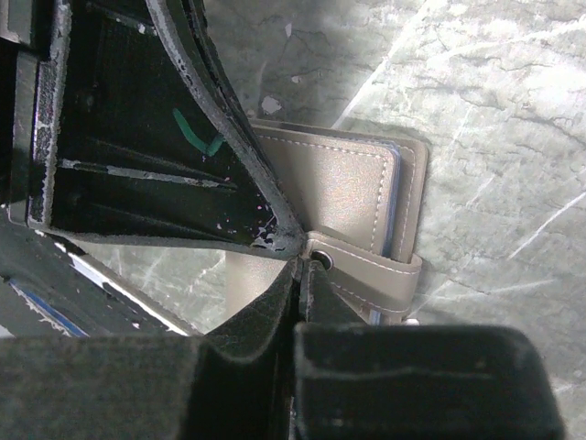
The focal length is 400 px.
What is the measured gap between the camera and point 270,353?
65 millimetres

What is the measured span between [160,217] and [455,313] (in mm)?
111

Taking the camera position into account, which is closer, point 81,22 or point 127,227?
point 81,22

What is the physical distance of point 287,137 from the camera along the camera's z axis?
0.468 ft

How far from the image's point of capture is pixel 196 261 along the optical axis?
0.210 meters

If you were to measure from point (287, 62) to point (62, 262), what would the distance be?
215 mm

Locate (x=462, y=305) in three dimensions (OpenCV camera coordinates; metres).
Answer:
(0.064, 0.032, 0.145)

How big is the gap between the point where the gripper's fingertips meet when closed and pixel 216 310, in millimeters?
84

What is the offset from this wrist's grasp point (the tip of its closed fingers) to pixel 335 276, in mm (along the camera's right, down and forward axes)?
(11, 3, -2)

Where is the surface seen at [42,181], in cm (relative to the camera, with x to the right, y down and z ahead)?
(-6.5, -1.0, 10.8)

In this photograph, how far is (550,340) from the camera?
0.132 m

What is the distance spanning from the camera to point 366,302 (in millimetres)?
147

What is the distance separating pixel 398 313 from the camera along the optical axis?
5.70 inches

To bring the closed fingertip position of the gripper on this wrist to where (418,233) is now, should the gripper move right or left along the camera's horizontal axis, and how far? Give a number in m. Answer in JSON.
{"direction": "right", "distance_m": 0.042}

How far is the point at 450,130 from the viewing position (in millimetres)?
129

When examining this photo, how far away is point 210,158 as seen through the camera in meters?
0.123

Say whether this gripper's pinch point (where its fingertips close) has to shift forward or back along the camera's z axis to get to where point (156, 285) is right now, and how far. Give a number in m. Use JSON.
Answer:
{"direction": "forward", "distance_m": 0.085}

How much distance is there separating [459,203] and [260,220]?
6.9 cm

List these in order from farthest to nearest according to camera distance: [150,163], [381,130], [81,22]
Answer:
[381,130], [150,163], [81,22]

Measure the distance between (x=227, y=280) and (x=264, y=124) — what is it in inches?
2.91

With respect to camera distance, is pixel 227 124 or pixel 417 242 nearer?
pixel 227 124

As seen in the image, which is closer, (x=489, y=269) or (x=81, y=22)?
(x=81, y=22)

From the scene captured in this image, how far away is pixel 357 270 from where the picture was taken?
14.3 cm

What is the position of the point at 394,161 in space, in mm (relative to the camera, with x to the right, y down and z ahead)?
(34, -20, 132)

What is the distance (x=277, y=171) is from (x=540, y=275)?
9.8cm

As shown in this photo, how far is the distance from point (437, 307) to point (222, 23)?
0.141 meters

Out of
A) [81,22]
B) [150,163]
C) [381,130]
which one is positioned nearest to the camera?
[81,22]
